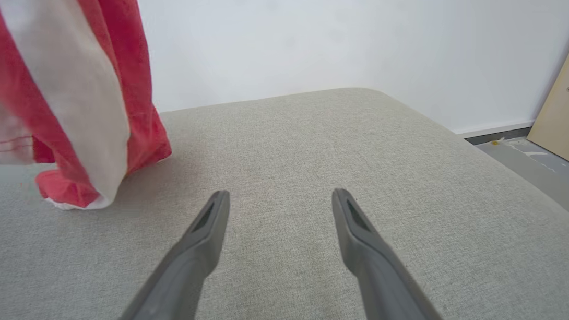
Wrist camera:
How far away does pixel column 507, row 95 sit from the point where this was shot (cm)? about 82.2 cm
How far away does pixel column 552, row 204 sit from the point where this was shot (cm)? about 22.4 cm
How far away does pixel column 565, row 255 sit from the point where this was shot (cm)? about 17.9 cm
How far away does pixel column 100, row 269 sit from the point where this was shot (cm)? about 19.1 cm
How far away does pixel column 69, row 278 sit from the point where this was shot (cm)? about 18.6 cm
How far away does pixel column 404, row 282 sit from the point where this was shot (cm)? about 6.4 cm
